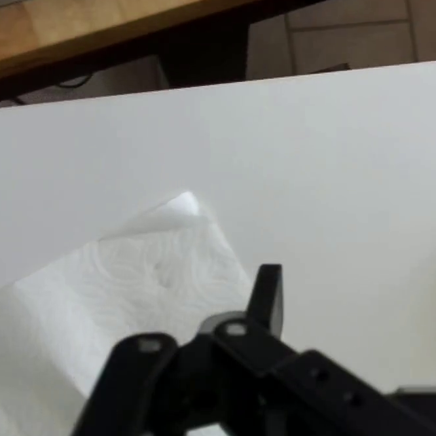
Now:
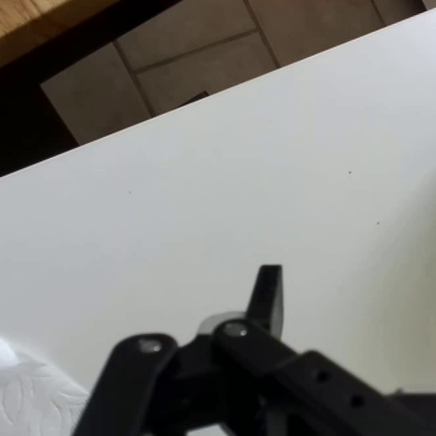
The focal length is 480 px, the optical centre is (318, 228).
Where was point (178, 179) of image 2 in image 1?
[338, 122]
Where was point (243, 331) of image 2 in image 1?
on the gripper
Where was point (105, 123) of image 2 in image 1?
[253, 68]
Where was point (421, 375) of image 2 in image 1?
out of view
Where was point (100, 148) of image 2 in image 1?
[292, 84]
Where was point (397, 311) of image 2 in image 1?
out of view
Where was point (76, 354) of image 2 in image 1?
[233, 223]
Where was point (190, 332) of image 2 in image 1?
[312, 236]
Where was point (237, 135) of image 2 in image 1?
[390, 103]
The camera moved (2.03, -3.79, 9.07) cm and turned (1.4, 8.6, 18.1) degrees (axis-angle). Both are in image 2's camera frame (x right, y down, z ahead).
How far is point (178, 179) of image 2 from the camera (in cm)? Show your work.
Match in image 1: (338, 122)
Lens distortion: small
With the camera's turn undone = (338, 122) rotated by (-1.4, -8.6, -18.1) degrees = (235, 143)
Parallax in x = 235 − 178 = 57 px
Pixels from centre = 235 − 318 = -83 px
Depth = (focal length × move right − pixels from centre × move ahead) ÷ parallax = (480 × 2.03 − (-83) × 9.07) ÷ 57 = (974.4 − (-752.81)) ÷ 57 = 1727.21 ÷ 57 = 30.3 cm
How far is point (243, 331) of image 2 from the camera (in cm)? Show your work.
Match in image 1: it moves with the camera, so can't triangulate
Estimated depth ≈ 11.5 cm
